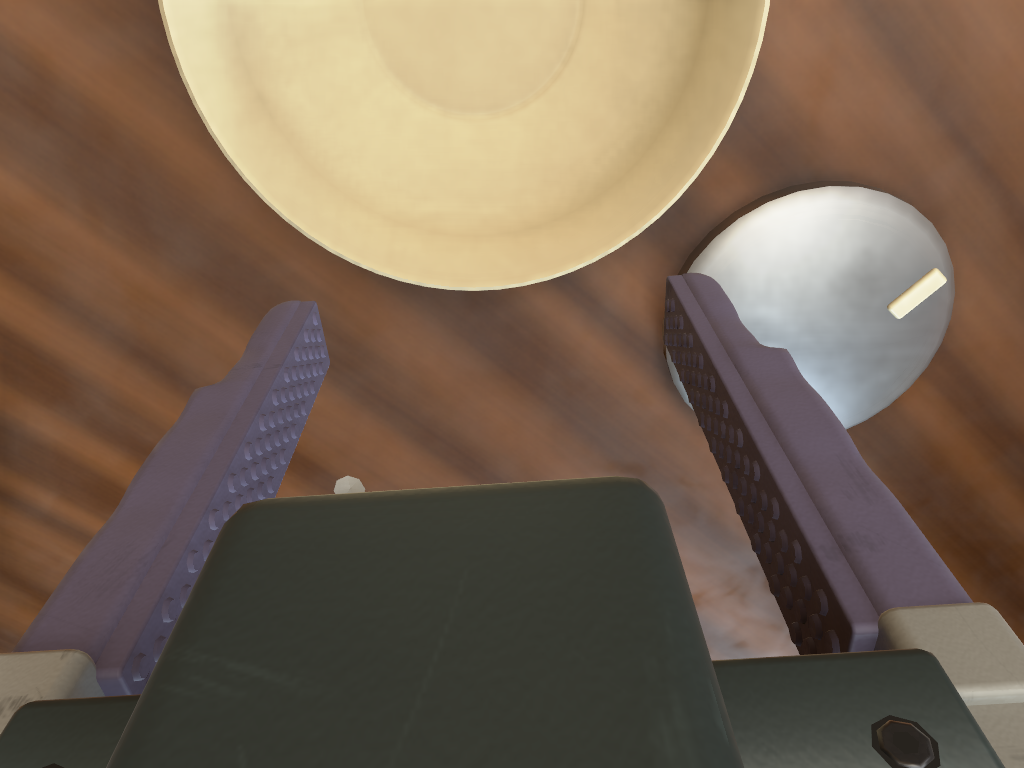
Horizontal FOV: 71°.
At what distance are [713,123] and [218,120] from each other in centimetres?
15.8

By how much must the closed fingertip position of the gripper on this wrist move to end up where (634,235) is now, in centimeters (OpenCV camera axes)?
(4.7, -3.6, 8.0)

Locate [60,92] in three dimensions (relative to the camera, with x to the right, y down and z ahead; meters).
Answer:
(-0.169, -0.109, 0.269)

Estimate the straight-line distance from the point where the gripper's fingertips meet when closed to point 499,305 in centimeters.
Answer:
14.9

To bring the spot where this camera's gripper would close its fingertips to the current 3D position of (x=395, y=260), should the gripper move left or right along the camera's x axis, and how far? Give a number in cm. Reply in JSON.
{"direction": "left", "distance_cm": 3.7}

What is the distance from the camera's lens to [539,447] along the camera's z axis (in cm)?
35.5

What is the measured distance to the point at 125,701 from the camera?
63mm

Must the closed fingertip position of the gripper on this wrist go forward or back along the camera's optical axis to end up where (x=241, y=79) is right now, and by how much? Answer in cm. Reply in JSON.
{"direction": "forward", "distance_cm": 7.0}

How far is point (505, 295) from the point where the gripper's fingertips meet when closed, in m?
0.15

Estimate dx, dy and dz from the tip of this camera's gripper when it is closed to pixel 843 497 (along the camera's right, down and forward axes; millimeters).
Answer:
(48, 30, -74)

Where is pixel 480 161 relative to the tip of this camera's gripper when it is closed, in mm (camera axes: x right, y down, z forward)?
(-8, -69, 104)

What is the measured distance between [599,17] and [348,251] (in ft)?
0.39

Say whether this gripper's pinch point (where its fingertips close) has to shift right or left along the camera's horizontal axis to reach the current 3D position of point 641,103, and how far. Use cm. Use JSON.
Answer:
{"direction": "right", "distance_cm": 5.1}

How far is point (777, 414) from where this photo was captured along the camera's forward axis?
111mm

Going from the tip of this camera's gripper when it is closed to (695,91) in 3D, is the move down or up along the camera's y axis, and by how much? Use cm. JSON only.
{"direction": "up", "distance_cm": 8.3}

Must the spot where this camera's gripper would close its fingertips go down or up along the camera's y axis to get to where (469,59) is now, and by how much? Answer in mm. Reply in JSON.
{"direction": "up", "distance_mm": 102}

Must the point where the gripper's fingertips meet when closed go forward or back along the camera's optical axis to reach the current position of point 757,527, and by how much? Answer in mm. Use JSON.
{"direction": "back", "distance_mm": 62}

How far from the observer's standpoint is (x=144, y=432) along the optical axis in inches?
13.69

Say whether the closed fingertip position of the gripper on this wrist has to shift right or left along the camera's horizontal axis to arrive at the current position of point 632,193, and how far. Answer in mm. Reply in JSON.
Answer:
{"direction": "right", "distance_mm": 47}

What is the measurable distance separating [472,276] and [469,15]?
9.1cm
